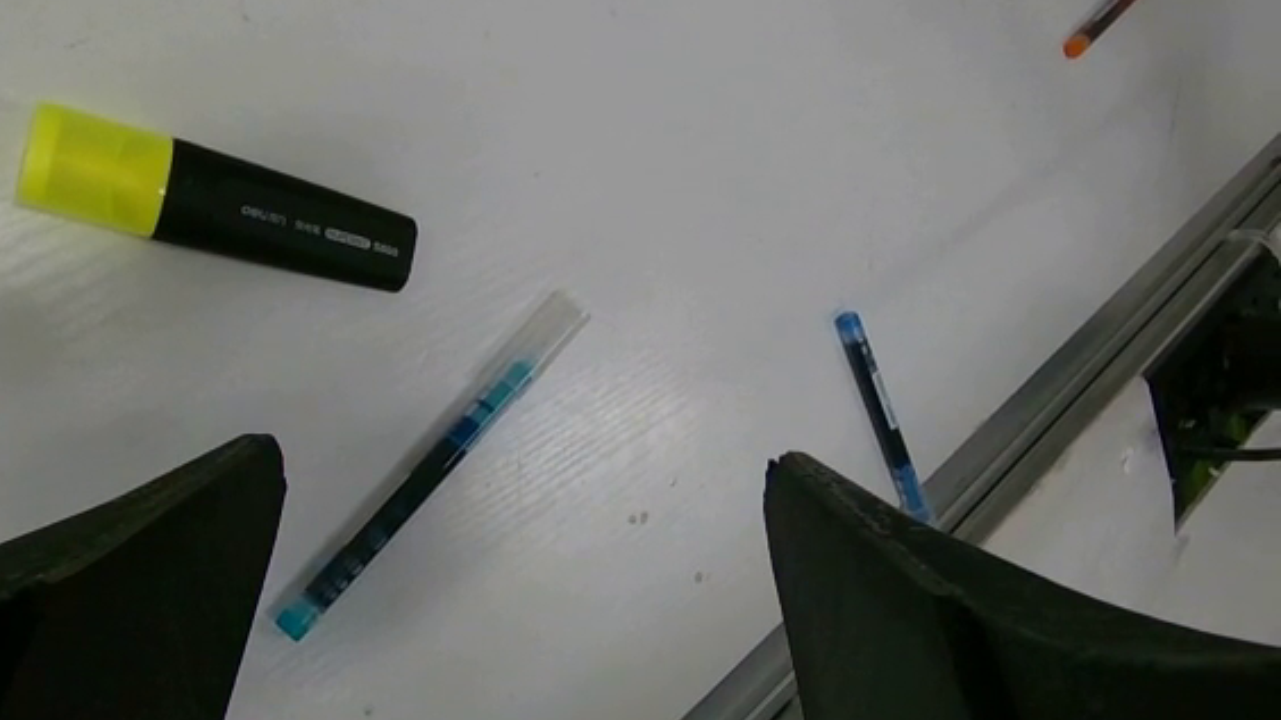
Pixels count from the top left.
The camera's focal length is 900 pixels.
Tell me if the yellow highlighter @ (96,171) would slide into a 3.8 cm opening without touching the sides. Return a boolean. true
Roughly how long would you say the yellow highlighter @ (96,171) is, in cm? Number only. 10.3
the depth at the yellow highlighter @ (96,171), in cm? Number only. 21.9
